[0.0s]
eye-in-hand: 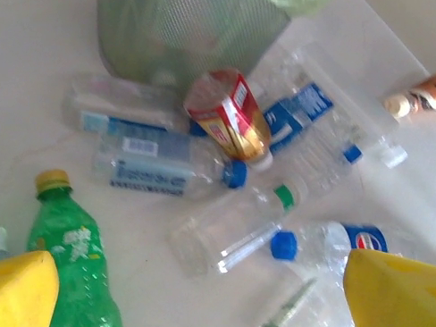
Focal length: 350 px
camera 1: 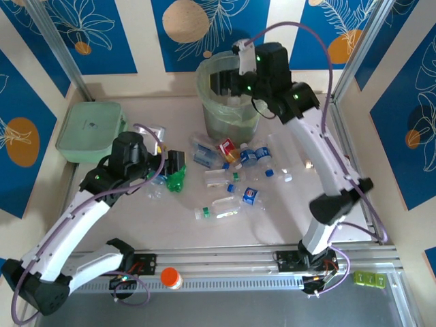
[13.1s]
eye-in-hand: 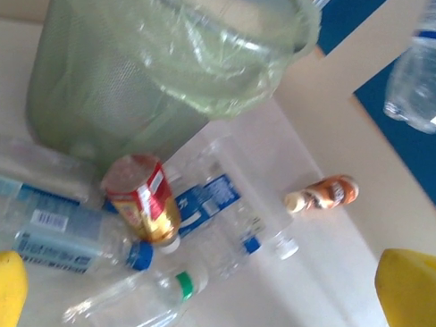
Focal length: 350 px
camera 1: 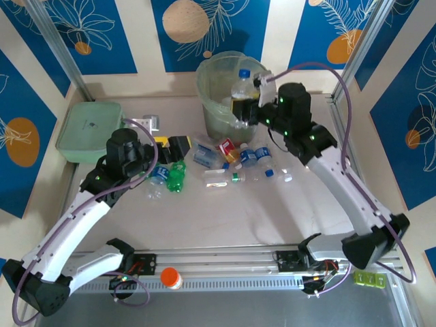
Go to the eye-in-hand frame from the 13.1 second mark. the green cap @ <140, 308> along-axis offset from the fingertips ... 16.8 cm
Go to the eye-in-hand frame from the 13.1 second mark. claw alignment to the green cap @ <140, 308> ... 5.6 cm to the left, 22.9 cm down
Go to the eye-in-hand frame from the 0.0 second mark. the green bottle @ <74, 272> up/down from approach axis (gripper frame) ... 13.9 cm down
